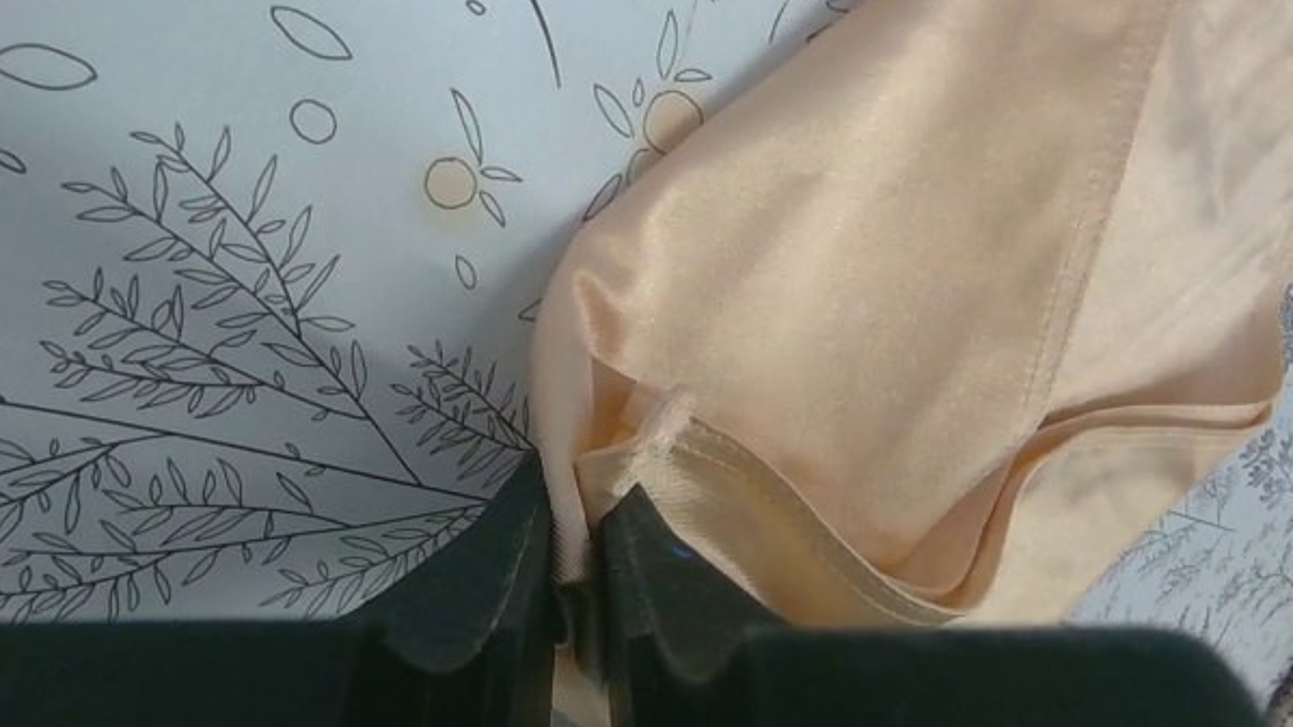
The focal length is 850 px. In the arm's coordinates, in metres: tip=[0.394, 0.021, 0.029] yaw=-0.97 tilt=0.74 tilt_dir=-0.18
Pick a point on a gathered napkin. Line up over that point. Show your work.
Gathered napkin: at (931, 318)
Going straight down, the gripper lands at: (544, 451)
Offset right in the image ≈ 0.094 m
Offset up in the image ≈ 0.013 m
Image right, in the arm's axes = (cos(yaw), sin(yaw)) = (cos(-0.97), sin(-0.97)) = (0.565, -0.825)
Image up, in the arm's axes = (-sin(yaw), cos(yaw)) = (0.825, 0.565)
Move = offset right · image right + offset up · image up = 0.094 · (0.565, -0.825) + 0.013 · (0.825, 0.565) = (0.064, -0.070) m
Goal = tip + move = (0.394, 0.021) + (0.064, -0.070) = (0.458, -0.049) m
Distance to move = √(0.064² + (-0.070)²) = 0.095 m
Lined up to begin with (within 0.02 m)? 0.095 ≥ 0.02, so no
